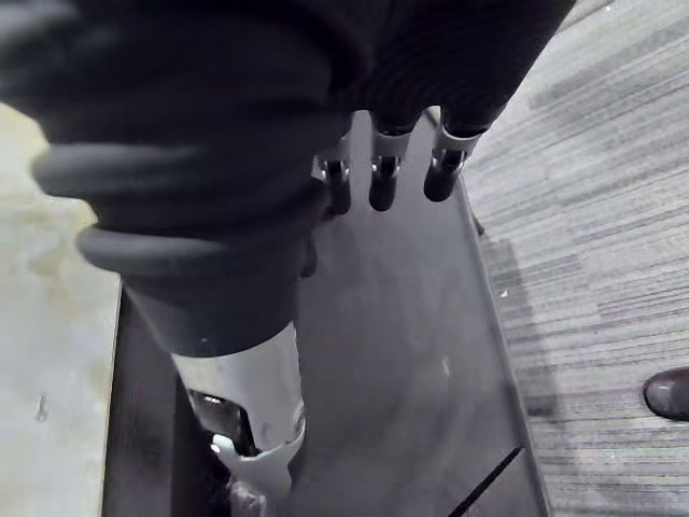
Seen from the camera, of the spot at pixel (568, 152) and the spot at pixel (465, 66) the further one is the spot at pixel (568, 152).
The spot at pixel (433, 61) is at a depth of 7.0 cm.
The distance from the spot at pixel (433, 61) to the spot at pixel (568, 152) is 73.8 cm.
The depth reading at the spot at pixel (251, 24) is 4.0 cm.
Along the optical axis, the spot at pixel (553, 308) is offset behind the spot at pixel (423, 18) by 53.6 cm.
